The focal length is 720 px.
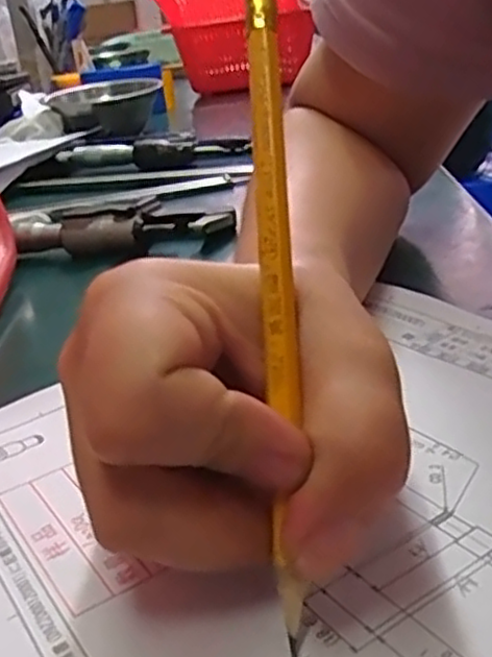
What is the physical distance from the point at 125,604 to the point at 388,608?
0.193ft

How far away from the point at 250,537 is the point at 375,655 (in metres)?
0.034

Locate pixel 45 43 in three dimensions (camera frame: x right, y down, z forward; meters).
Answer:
(-0.272, -0.385, 0.985)

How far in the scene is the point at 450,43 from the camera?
0.897ft

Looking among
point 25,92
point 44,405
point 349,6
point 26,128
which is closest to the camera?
point 44,405

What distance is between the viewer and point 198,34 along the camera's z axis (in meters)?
0.980

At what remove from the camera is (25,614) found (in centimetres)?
16.4

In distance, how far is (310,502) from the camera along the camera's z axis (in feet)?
0.461

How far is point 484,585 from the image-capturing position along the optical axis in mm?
157

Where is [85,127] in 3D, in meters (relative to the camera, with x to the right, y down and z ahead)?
(-0.158, -0.198, 0.717)

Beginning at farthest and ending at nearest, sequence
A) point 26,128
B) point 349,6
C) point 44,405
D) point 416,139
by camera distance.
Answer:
point 26,128 → point 416,139 → point 349,6 → point 44,405

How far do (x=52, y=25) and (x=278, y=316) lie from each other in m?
0.963

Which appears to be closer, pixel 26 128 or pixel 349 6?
pixel 349 6

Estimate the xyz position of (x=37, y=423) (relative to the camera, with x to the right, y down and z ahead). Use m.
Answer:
(-0.071, 0.033, 0.244)

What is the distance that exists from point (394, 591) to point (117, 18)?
276.3 cm

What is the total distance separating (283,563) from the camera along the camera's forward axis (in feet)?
0.482

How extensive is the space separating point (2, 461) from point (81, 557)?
0.194ft

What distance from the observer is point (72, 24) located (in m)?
0.966

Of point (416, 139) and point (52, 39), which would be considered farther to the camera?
point (52, 39)

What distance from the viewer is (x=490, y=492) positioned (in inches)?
7.31

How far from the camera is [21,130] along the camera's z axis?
0.736 meters

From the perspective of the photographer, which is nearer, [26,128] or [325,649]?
[325,649]

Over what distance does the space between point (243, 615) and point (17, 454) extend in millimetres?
105
